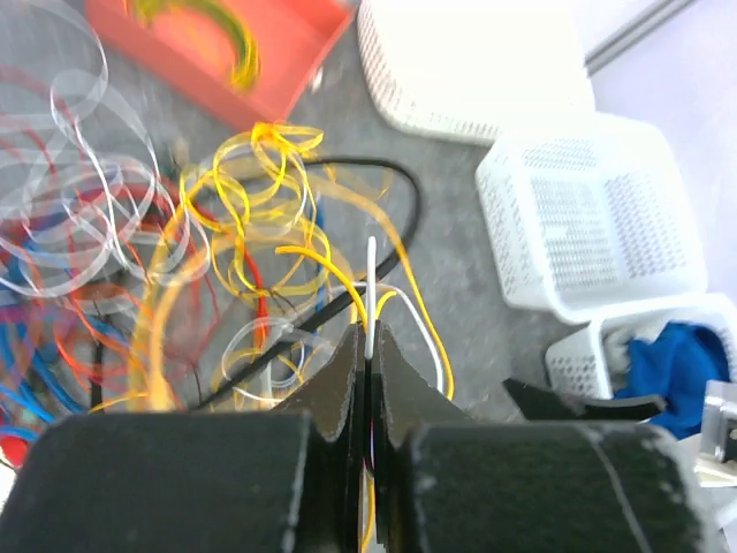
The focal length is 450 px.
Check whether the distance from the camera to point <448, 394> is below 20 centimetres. No.
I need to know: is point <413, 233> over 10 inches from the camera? Yes.
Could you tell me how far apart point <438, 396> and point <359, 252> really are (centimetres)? Close to 41.5 centimetres.
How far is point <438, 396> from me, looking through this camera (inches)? 3.4 inches from the camera.
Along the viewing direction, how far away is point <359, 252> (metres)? 0.497 metres, roughly.
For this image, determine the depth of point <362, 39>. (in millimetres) Depth: 546 millimetres.
